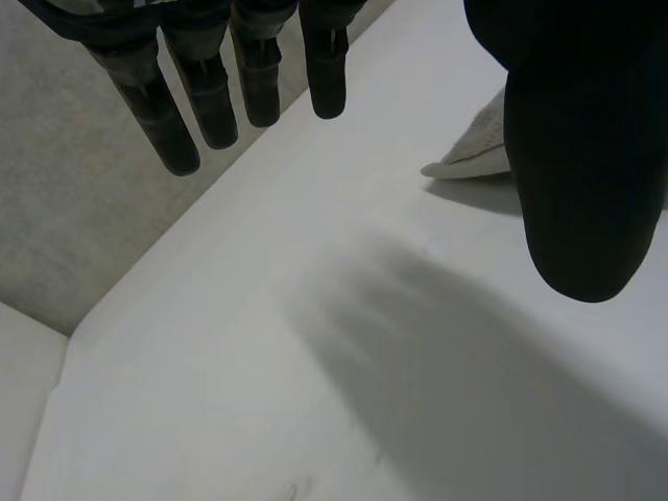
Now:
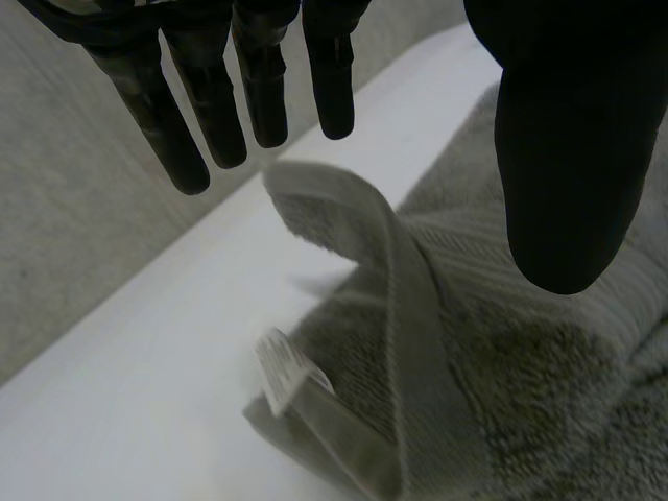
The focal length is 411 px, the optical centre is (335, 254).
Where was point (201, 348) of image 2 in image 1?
[355, 167]
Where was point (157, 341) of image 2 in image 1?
[305, 173]
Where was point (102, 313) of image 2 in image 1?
[237, 169]
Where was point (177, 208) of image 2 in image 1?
[291, 70]
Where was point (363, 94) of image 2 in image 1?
out of view
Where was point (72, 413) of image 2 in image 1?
[243, 232]
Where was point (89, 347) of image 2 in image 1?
[236, 192]
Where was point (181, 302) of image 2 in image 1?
[319, 143]
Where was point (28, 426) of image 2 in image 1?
[206, 247]
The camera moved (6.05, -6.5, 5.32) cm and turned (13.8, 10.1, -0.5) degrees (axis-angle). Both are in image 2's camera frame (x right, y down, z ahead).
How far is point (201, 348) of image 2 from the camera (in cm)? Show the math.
In image 1: (355, 167)
Lens distortion: small
Without the rotation = (355, 167) rotated by (-13.8, -10.1, 0.5) degrees = (283, 267)
Shift in x = 283 - 201 = 82 px
Pixels from centre = 283 - 335 = -52 px
Depth = (focal length · move right - pixels from centre · move ahead) / shift = (411 · 6.05 - (-52) · 5.32) / 82 = (2486.55 - (-276.64)) / 82 = 2763.19 / 82 = 33.7 cm
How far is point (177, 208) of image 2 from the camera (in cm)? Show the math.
In image 1: (291, 70)
Lens distortion: small
Without the rotation = (291, 70) rotated by (-13.8, -10.1, 0.5) degrees = (223, 175)
Shift in x = 223 - 177 = 46 px
Pixels from centre = 223 - 335 = -112 px
Depth = (focal length · move right - pixels from centre · move ahead) / shift = (411 · 6.05 - (-112) · 5.32) / 46 = (2486.55 - (-595.84)) / 46 = 3082.39 / 46 = 67.0 cm
